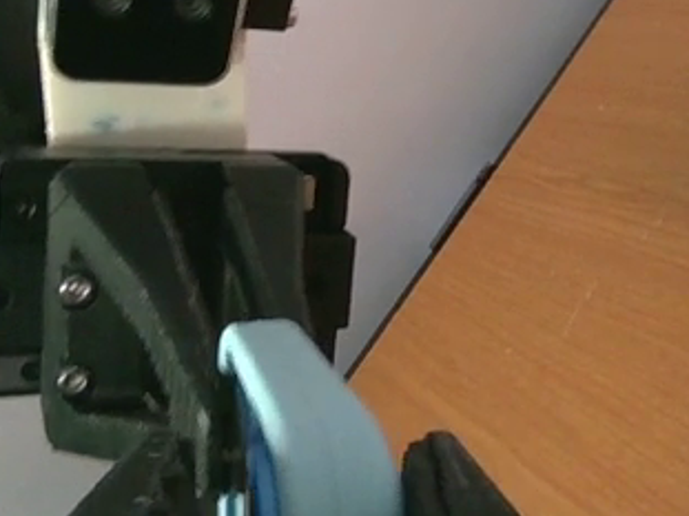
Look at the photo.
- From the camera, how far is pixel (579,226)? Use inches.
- ~21.8 inches
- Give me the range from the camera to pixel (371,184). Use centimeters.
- ~71.2 centimeters
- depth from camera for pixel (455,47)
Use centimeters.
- ~70.4 centimeters
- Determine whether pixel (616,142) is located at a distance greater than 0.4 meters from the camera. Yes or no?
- yes
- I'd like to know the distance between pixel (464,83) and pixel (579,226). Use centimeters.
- ~21.0 centimeters
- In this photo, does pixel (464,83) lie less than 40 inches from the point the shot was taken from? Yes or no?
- yes
